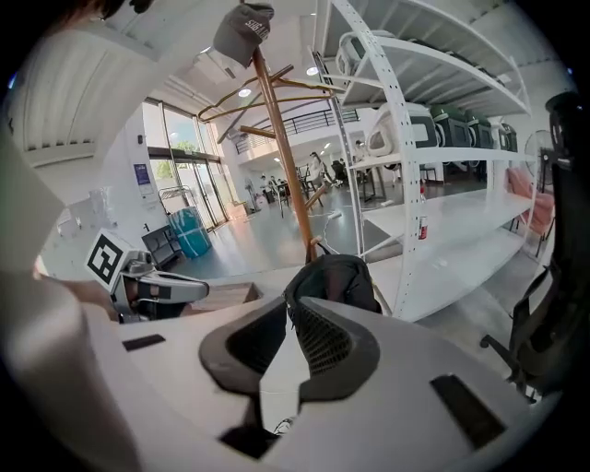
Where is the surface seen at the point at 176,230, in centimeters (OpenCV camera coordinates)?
(-212.6, -2.3, 203.5)

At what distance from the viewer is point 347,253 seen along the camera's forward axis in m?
1.228

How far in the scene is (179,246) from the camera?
247.3 cm

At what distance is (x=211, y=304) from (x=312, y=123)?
20.768ft

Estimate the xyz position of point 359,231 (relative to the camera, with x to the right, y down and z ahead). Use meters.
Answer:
(0.499, 0.004, 1.021)

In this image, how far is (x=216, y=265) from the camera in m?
1.755

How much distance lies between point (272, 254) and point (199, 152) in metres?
4.859

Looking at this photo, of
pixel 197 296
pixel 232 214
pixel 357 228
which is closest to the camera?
pixel 197 296

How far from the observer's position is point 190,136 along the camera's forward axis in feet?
11.538

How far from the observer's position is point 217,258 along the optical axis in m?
1.962

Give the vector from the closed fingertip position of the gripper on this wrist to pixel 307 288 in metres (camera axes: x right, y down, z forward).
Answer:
(0.042, 0.118, 0.292)

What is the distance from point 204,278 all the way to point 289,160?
1.773 meters

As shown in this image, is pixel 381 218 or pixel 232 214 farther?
pixel 232 214

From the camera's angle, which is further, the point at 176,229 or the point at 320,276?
the point at 176,229

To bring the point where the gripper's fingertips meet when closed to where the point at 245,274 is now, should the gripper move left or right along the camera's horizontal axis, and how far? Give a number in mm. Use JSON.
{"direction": "left", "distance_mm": 517}

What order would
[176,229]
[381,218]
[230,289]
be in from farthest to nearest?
[176,229], [230,289], [381,218]

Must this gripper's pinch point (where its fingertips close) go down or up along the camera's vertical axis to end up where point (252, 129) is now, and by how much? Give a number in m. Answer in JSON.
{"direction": "up", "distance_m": 0.323}

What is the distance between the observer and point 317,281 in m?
0.412

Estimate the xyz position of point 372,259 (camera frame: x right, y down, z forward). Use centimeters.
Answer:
(70.1, 25.7, 115.6)

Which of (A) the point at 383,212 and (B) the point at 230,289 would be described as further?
(B) the point at 230,289

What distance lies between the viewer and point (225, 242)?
8.377 ft

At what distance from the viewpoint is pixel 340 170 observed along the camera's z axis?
5.025m

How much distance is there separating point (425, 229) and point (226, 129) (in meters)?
0.775

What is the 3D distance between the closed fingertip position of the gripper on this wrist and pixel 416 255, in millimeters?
580

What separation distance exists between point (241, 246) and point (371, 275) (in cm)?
188.3

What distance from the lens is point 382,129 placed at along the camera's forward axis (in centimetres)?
46.9

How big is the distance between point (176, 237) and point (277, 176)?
3.814 m
